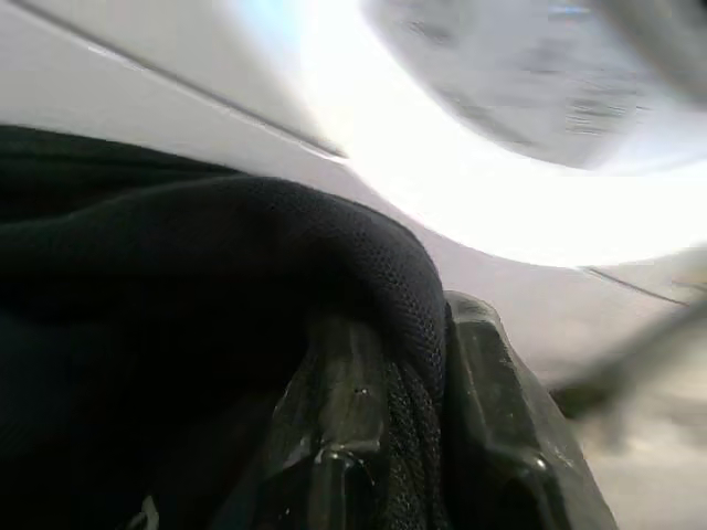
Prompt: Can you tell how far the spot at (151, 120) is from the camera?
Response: I'd estimate 12.2cm.

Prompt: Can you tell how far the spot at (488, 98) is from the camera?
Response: I'd estimate 18.0cm.

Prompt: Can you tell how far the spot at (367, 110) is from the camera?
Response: I'd estimate 16.4cm.

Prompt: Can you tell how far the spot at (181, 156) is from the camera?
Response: I'd estimate 13.1cm.

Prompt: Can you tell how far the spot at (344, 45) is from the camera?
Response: I'd estimate 15.3cm.

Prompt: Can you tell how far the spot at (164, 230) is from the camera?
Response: I'd estimate 10.2cm.

